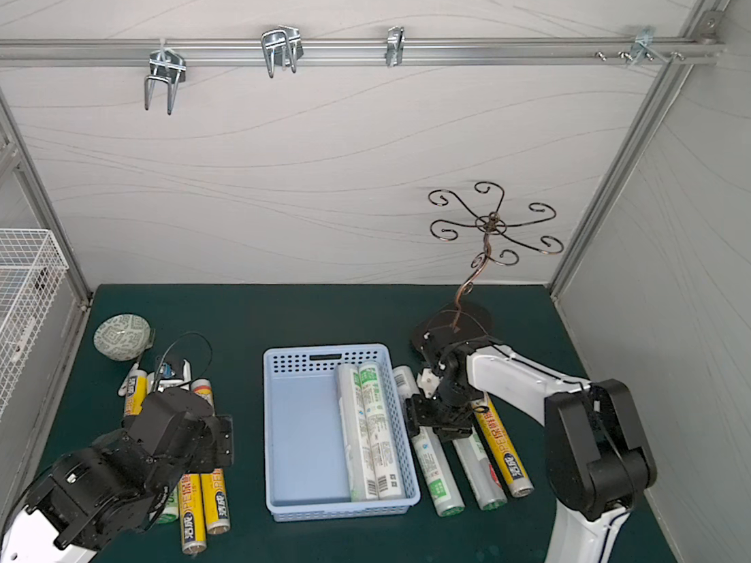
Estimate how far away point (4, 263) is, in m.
0.82
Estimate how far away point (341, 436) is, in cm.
95.1
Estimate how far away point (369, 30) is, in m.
0.82
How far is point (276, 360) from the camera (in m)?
1.02
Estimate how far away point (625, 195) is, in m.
1.03
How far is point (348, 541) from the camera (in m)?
0.85
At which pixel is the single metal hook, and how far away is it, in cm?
(393, 52), 79.5 cm
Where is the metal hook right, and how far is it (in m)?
(643, 44), 0.782 m
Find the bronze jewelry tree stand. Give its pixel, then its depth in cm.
(455, 327), 112.9 cm
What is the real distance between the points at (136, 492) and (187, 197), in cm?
75.7
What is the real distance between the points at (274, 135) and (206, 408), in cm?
63.1
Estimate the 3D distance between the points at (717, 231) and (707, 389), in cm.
25.7
